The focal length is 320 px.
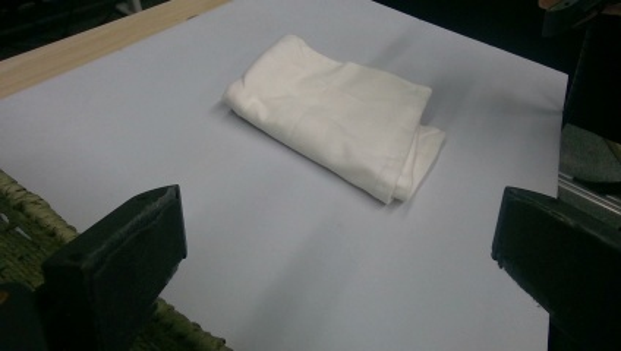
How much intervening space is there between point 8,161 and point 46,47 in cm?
22.3

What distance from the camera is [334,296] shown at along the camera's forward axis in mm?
228

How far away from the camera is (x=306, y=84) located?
345 millimetres

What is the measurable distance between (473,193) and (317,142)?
0.16 meters

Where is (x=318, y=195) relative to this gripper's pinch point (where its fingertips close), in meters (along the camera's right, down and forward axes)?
(-0.003, 0.010, 0.169)

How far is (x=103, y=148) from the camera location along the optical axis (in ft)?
0.92

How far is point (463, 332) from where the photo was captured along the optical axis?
8.83 inches

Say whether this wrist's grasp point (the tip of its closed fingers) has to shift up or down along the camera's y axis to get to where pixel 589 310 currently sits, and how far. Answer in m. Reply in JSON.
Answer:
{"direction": "down", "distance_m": 0.020}

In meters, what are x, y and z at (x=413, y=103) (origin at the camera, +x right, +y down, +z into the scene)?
(0.111, -0.079, 0.343)

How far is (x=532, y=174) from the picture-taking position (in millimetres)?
339

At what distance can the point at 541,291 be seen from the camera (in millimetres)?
73

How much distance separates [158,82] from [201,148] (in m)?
0.12

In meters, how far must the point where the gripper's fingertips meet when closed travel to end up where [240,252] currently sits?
0.15

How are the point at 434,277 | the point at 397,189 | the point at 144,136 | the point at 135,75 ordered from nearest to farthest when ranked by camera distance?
the point at 434,277 → the point at 397,189 → the point at 144,136 → the point at 135,75

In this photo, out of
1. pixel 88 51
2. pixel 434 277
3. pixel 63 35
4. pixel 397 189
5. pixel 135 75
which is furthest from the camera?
pixel 63 35

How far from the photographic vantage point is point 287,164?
300mm

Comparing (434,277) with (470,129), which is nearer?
(434,277)

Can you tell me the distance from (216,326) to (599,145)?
6.459 feet

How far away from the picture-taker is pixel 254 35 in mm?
441

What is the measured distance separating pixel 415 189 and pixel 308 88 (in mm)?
153

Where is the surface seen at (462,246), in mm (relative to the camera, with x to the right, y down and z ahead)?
(129, 60, 270)

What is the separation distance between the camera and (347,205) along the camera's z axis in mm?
280

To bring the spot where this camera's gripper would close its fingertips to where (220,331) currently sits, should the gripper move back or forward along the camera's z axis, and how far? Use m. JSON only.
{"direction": "forward", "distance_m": 0.089}

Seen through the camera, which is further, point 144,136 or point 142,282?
point 144,136

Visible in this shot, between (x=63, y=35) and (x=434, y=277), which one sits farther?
(x=63, y=35)

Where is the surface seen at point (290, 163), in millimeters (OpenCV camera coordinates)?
(-19, -12, 301)

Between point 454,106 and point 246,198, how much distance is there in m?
0.29
